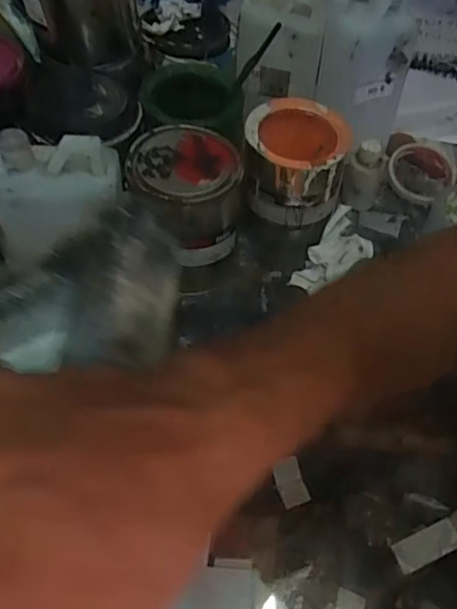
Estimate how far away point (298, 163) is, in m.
0.60
